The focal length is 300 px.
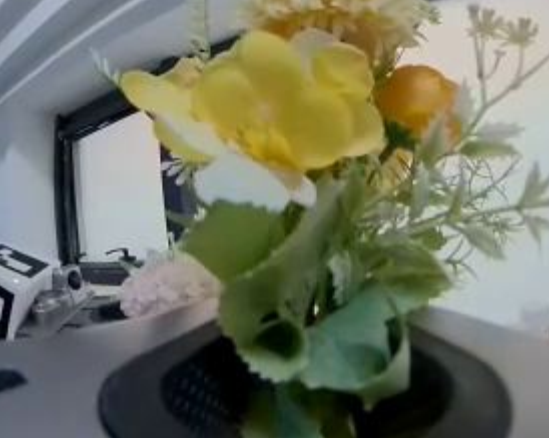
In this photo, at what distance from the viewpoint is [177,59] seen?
113.6 centimetres

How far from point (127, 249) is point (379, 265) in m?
1.46

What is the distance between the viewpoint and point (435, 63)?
80.4 cm

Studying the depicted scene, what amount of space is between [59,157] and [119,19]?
0.87 metres

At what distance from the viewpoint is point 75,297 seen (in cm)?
24.8

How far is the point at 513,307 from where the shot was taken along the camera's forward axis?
799 mm

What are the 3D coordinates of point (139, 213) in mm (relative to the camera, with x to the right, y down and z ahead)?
(-601, -12, 1316)

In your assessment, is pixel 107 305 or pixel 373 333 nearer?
pixel 373 333

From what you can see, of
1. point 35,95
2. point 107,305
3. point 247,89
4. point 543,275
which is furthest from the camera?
point 35,95

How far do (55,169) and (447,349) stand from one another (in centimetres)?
183.9

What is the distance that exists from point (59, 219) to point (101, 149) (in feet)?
1.42

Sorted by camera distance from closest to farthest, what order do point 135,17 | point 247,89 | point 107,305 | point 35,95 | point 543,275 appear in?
point 247,89
point 107,305
point 543,275
point 135,17
point 35,95

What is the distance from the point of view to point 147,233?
130.4cm

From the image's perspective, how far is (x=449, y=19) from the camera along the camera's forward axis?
75.6cm

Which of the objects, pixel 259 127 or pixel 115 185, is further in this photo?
pixel 115 185

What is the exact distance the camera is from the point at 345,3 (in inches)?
3.17

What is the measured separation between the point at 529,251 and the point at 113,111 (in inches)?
69.21

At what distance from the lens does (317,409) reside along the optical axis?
9.4cm

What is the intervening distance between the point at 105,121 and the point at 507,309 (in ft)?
5.95

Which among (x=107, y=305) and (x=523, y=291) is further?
(x=523, y=291)

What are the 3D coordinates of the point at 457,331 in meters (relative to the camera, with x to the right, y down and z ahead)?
(0.050, 0.033, 0.076)

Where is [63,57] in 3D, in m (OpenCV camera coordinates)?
(-0.966, -0.667, 1.085)

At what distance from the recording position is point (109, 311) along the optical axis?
0.25 metres
